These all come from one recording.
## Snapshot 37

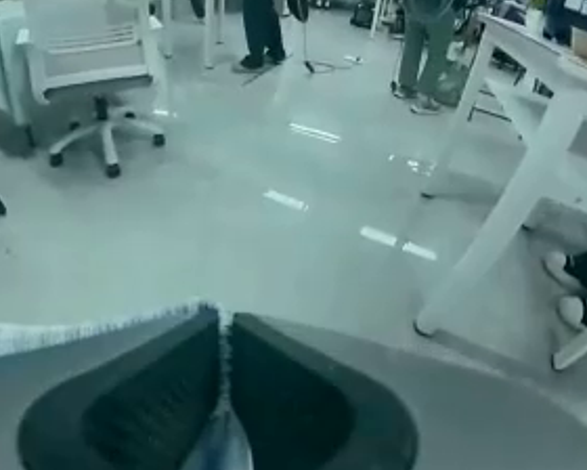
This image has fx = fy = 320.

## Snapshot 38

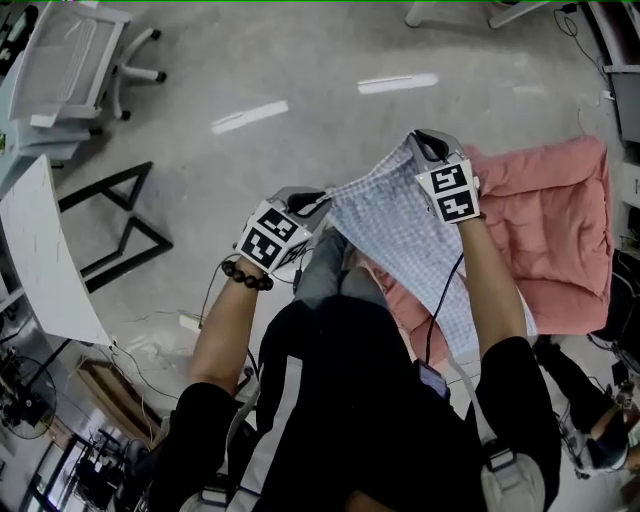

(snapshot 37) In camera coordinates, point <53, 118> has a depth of 138.0 cm.
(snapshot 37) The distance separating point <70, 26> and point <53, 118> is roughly 89.6 cm.
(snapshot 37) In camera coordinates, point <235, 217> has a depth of 112.7 cm.
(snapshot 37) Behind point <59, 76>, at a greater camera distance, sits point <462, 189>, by 65.3 cm.
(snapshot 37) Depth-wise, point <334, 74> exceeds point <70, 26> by 166.5 cm.
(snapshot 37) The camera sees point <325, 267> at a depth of 103.9 cm.
